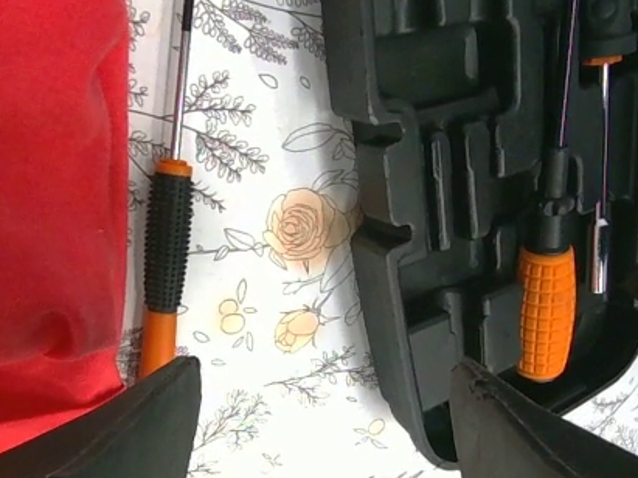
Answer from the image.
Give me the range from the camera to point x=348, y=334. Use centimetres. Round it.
24 cm

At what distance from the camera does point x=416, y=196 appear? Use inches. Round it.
8 in

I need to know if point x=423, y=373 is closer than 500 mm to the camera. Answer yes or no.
Yes

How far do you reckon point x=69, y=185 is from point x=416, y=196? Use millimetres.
103 mm

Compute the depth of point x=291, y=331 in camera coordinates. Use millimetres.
223 mm

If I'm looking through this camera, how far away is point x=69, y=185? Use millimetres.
140 mm

